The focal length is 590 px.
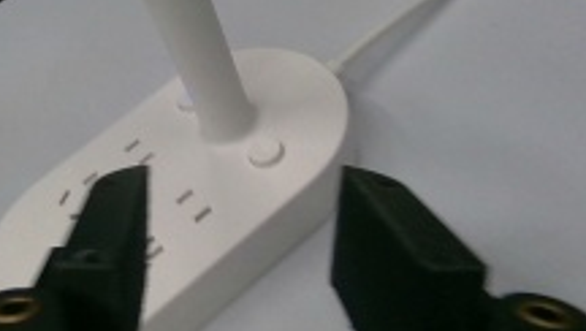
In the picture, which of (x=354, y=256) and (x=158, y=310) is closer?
(x=354, y=256)

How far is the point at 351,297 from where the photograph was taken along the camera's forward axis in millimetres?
100

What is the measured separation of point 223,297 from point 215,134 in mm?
67

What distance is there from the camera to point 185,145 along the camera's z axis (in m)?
0.26

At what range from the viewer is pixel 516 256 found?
0.754 feet

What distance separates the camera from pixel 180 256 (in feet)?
0.72

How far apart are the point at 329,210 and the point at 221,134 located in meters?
0.06

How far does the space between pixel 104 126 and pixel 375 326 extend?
0.860 ft

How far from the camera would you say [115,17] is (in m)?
0.38

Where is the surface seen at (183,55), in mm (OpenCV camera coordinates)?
(-41, -41, 214)

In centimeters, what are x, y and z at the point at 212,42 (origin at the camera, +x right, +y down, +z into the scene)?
(-3.0, -4.5, 21.5)

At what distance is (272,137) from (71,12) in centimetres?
23.7

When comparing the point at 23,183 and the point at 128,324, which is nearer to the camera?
the point at 128,324

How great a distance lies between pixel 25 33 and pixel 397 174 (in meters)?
0.29

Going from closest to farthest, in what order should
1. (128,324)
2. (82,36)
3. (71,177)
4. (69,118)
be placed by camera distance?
(128,324) → (71,177) → (69,118) → (82,36)

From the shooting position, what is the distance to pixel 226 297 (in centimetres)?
23.2

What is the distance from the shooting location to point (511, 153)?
258mm

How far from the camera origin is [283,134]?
24.8 cm

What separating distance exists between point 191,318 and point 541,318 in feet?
0.55

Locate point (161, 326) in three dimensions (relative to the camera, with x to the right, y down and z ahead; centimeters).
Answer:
(-4.9, 6.0, 21.3)

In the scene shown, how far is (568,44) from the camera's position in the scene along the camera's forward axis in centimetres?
28.8

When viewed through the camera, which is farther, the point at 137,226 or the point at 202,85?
the point at 202,85

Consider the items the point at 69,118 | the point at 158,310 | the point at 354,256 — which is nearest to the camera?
the point at 354,256
